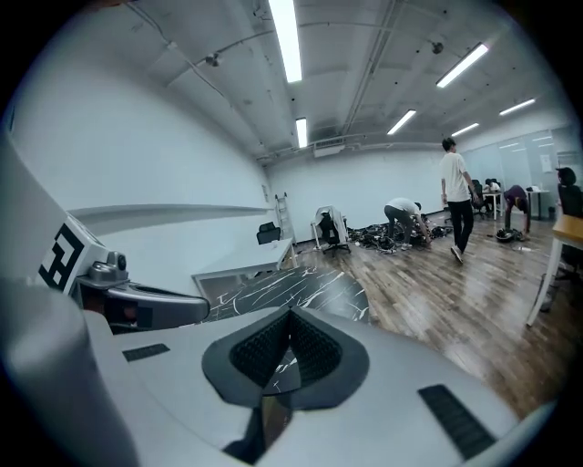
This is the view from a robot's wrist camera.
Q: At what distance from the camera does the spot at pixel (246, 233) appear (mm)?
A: roughly 2603 mm
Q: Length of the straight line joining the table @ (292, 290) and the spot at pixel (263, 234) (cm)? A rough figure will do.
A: roughly 205 cm
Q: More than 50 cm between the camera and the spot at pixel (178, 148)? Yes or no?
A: yes
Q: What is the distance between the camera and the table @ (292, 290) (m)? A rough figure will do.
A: roughly 0.66 m
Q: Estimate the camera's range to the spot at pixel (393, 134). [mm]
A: roughly 3399 mm
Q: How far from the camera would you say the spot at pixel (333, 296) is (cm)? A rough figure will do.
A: roughly 53 cm
